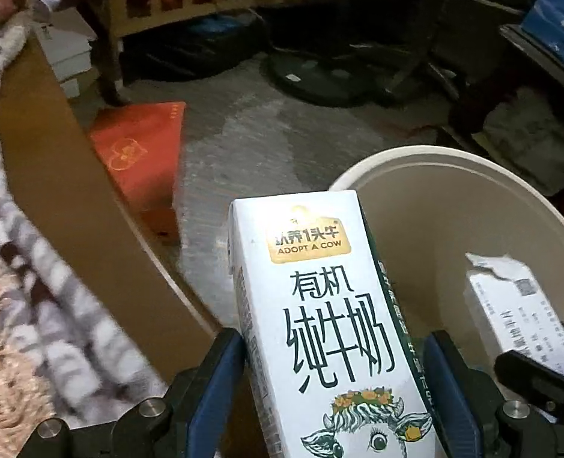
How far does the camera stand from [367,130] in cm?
100.1

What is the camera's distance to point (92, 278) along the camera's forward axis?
0.603 feet

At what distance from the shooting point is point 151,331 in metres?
0.172

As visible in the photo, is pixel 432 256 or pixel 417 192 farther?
pixel 432 256

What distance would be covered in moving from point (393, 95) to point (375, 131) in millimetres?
173

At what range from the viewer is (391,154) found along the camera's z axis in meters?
0.262

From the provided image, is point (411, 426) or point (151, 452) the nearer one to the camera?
point (151, 452)

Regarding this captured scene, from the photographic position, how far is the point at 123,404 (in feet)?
0.450

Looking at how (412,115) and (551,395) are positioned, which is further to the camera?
(412,115)

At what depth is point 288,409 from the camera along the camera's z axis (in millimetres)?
88

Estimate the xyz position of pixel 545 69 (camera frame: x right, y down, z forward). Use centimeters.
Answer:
(55.1, -36.1, 59.5)

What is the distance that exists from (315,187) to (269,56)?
1.709 feet

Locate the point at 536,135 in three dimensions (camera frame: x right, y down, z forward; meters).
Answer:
(0.607, -0.239, 0.727)

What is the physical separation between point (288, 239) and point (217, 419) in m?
0.059

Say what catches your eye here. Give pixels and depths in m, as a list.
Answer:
- milk carton (333, 373): 0.094 m

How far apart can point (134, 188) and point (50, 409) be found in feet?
1.868

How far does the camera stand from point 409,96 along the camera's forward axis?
1.130 m

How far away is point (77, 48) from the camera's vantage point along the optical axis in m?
0.783
